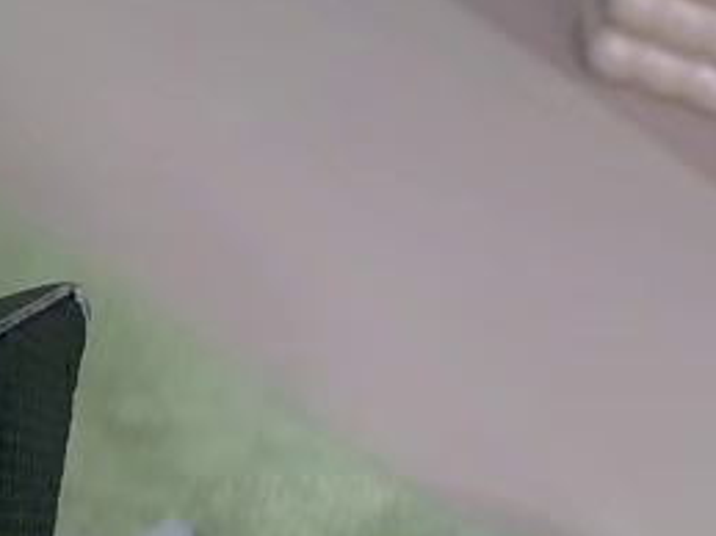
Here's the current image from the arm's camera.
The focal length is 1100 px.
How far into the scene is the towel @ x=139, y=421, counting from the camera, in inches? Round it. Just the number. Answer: 10
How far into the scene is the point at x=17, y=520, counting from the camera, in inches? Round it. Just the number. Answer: 3
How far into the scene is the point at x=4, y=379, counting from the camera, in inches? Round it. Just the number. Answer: 3
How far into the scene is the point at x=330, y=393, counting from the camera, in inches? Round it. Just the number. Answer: 12
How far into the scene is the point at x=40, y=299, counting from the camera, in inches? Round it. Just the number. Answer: 4
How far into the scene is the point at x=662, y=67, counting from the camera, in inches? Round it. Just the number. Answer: 23
